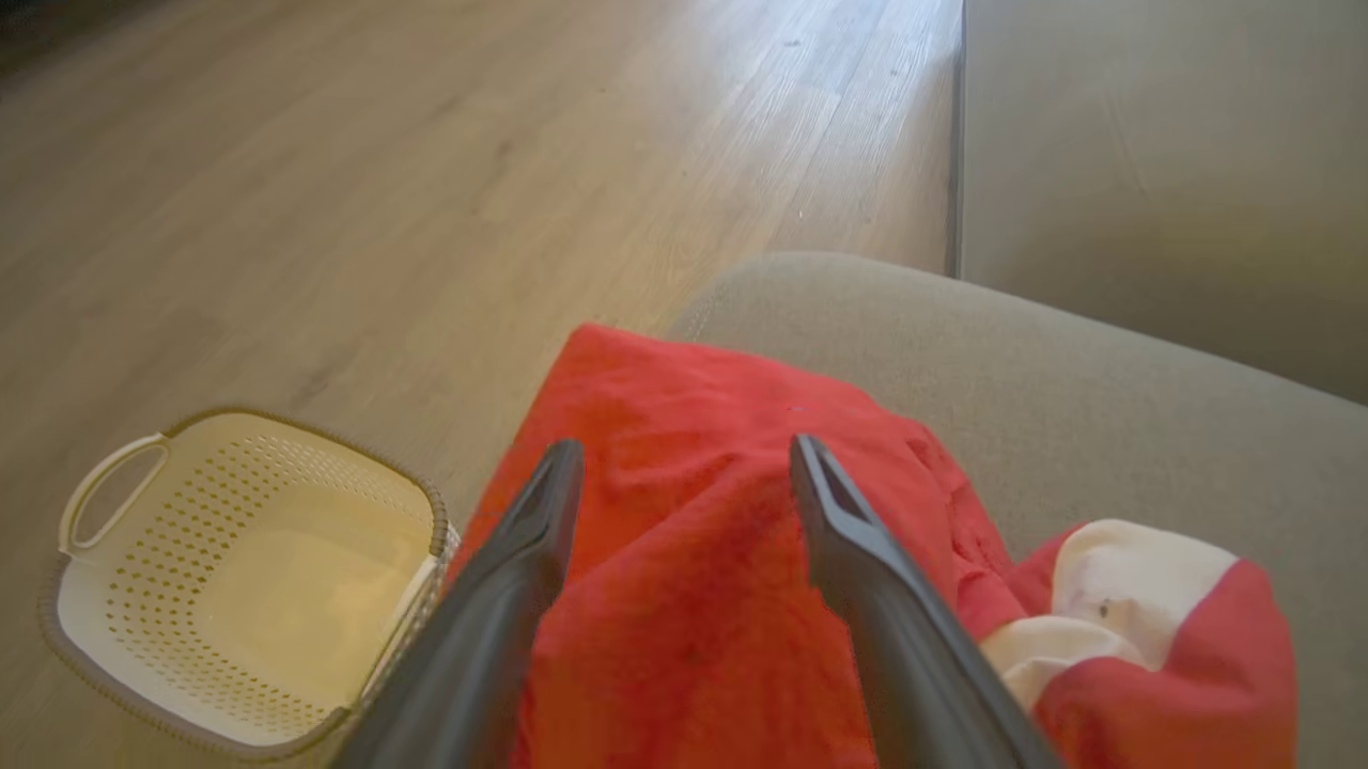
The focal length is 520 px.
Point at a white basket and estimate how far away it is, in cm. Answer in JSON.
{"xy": [245, 577], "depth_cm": 52.8}
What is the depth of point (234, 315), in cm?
77.2
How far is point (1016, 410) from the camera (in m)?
0.258
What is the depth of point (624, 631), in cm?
11.0
